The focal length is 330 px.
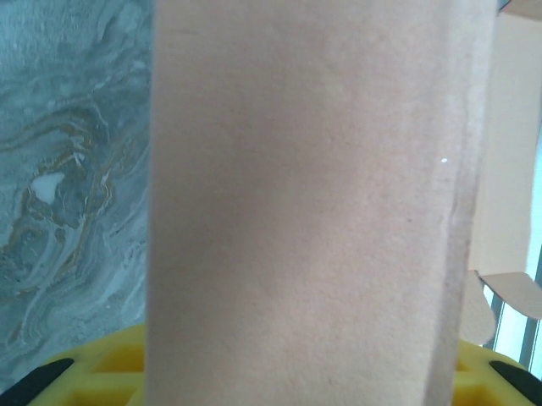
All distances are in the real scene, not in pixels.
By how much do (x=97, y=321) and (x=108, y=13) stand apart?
21.6 centimetres

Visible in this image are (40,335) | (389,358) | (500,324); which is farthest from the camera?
(500,324)

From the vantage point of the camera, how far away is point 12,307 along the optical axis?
0.680ft

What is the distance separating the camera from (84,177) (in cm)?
22.2

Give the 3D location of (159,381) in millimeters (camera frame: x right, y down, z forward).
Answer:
(-16, 25, 46)

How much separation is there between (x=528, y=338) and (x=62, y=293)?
1.051ft

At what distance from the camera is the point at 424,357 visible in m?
0.050

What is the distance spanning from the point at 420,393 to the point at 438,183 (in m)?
0.034

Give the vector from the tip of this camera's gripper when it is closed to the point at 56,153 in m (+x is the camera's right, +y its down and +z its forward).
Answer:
(-0.149, -0.069, 0.129)

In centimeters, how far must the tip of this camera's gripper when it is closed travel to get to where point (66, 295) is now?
18.2

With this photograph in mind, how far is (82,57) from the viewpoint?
0.232 m

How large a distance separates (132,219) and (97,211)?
0.023 metres

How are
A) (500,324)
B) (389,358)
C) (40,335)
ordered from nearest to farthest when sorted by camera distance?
(389,358) → (40,335) → (500,324)

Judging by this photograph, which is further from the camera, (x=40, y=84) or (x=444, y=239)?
(x=40, y=84)

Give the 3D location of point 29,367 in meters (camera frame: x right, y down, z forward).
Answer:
(-0.153, 0.102, 0.204)

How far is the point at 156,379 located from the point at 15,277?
0.729 ft

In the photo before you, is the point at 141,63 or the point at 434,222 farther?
the point at 141,63

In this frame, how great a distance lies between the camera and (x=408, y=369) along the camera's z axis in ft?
0.162

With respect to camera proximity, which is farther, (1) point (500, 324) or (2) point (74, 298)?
(1) point (500, 324)

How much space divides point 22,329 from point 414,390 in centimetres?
24.3

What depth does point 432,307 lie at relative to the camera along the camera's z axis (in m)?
0.052

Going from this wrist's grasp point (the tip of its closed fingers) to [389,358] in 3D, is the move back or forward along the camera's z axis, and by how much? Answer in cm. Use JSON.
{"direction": "back", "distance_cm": 4.4}

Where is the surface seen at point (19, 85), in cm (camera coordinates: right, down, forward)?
(-17.5, -8.1, 22.5)

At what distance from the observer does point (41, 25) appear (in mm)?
231

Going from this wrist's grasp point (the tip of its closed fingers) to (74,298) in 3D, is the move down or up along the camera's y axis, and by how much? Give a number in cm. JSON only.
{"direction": "down", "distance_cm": 2.6}

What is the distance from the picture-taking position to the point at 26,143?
0.723ft

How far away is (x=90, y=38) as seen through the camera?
234 millimetres
